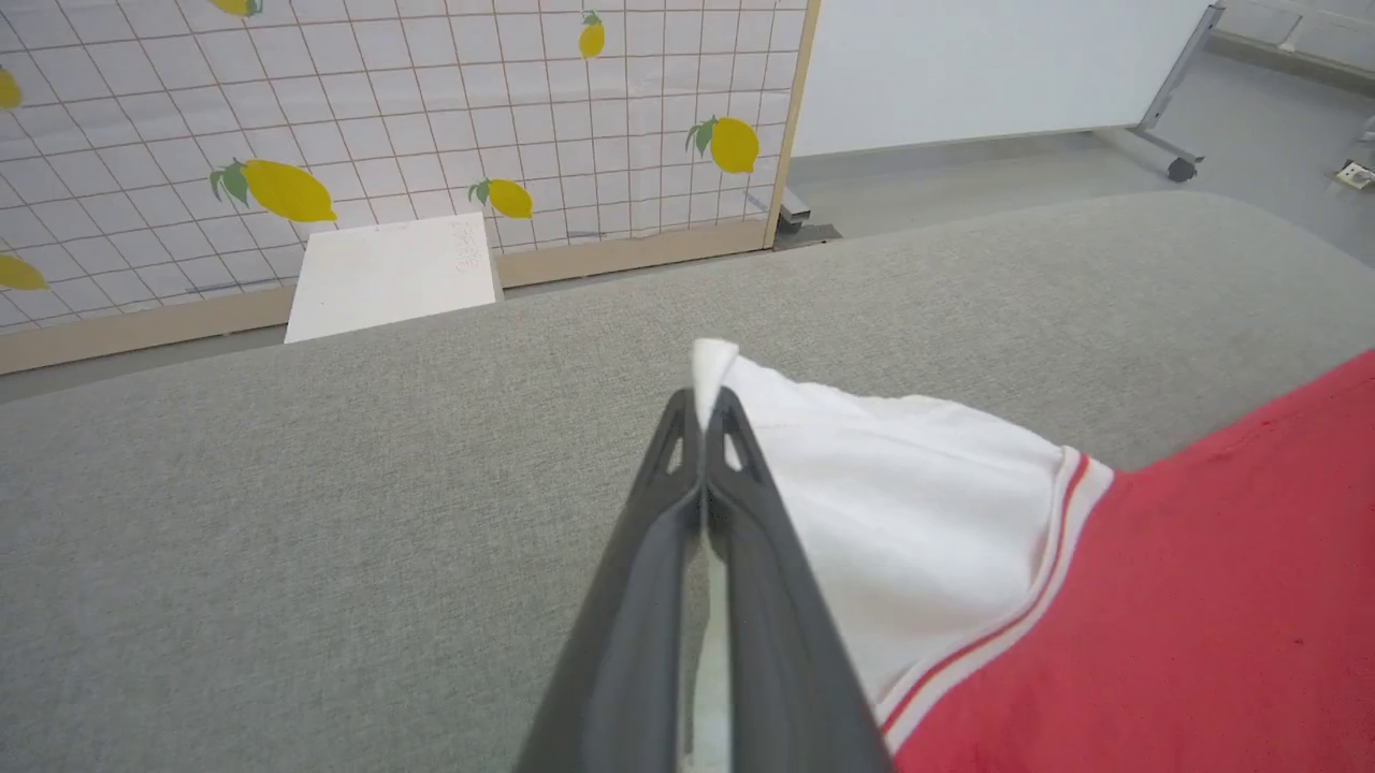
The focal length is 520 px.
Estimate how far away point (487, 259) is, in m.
0.637
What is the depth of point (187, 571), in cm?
17.4
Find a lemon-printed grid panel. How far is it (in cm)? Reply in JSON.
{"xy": [375, 118], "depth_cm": 58.8}
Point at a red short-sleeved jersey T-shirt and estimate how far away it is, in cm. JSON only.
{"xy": [1183, 601], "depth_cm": 17.4}
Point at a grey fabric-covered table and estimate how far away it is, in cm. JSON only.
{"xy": [322, 516], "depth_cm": 19.1}
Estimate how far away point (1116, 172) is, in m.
1.224
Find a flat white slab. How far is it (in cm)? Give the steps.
Pixel: (391, 275)
Endpoints: (296, 289), (489, 252)
Size in pixels = sqrt((489 - 296)^2 + (289 - 252)^2) = 197 px
True size: about 22.4 cm
Depth = focal length * true size / size in pixels = 520 * 22.4 / 197 = 59.1 cm
